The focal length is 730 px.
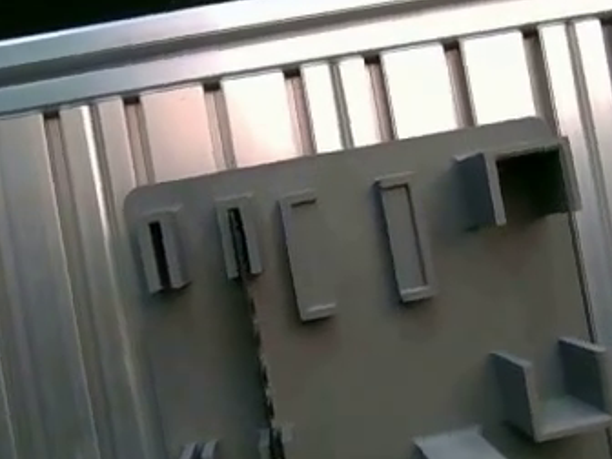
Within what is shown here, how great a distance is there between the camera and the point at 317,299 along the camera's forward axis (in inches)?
13.22

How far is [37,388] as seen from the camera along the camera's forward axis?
1.124 ft

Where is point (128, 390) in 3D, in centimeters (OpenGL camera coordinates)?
(-8.6, -7.8, -34.5)

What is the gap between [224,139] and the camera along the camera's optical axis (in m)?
0.352

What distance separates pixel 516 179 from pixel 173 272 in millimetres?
169

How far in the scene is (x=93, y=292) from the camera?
1.130 ft

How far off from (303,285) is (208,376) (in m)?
0.063

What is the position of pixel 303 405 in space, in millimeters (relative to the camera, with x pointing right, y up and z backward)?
(-2, -84, -345)

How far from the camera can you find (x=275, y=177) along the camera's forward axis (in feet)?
1.128

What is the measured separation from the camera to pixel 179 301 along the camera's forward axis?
342 millimetres

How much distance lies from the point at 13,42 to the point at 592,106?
286 mm

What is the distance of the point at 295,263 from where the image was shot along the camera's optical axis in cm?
33.5

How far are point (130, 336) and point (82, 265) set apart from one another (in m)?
0.041

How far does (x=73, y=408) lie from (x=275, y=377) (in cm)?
9.9

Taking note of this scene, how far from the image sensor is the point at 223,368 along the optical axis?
343mm

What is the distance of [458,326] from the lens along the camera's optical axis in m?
0.349

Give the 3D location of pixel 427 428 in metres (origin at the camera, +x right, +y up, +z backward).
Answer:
(0.058, -0.095, -0.348)

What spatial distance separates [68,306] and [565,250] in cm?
24.1
